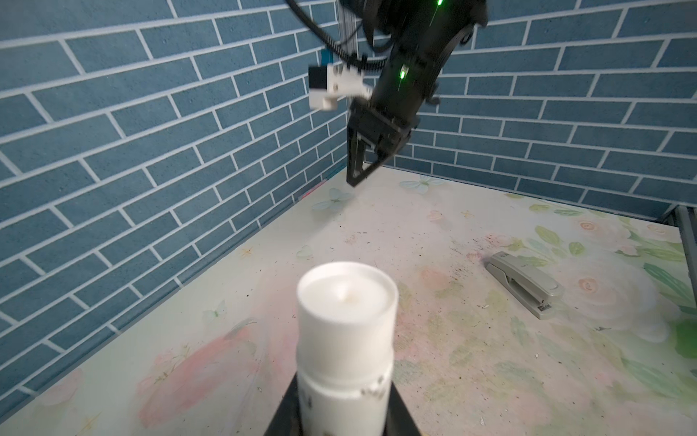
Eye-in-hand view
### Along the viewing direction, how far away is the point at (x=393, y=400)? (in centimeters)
That's 7.5 cm.

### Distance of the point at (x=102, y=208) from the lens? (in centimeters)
Maybe 39.3 cm.

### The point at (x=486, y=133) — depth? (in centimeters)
59.0 cm or so.

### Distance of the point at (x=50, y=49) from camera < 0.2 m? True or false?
false

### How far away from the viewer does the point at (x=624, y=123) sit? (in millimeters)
Somewhere near 447 mm.

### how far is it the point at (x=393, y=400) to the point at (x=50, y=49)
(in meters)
0.524 m

